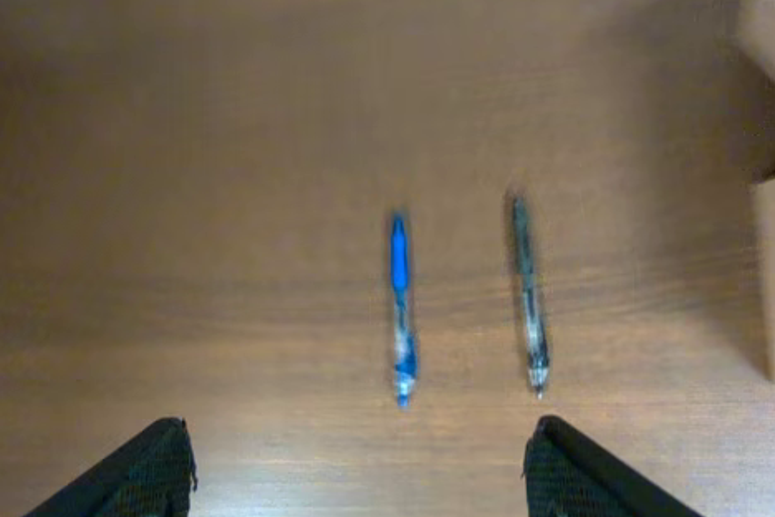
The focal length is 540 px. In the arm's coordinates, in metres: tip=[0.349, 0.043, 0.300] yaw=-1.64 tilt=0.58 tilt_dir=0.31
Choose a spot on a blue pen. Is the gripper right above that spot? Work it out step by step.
Blue pen: pixel (406, 367)
Going straight down, the gripper lands at: (465, 335)
Error right in the picture ≈ -0.044 m
Error up in the picture ≈ -0.024 m
Picture right, in the arm's axes = (cos(yaw), sin(yaw)) = (cos(-1.64), sin(-1.64)) = (-0.069, -0.998)
Picture up, in the arm's axes = (-sin(yaw), cos(yaw)) = (0.998, -0.069)
Move = error right · picture right + error up · picture up = -0.044 · (-0.069, -0.998) + (-0.024) · (0.998, -0.069) = (-0.021, 0.046) m
Target = tip + move = (0.349, 0.043) + (-0.021, 0.046) = (0.328, 0.089) m
Distance to move = √((-0.021)² + 0.046²) = 0.051 m
Lined up (within 0.02 m)? 0.051 ≥ 0.02, so no
